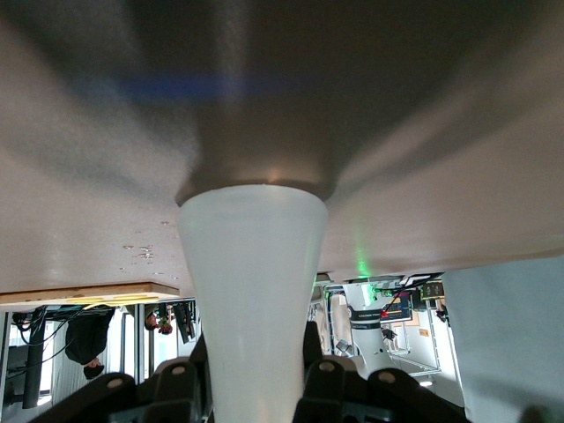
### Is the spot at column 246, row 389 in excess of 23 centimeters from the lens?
no

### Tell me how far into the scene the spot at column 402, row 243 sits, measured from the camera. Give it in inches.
14.4 inches

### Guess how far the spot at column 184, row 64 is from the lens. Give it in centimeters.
6.5 centimeters

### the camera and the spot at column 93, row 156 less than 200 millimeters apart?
yes

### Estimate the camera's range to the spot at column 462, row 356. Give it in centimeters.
193.1 centimeters

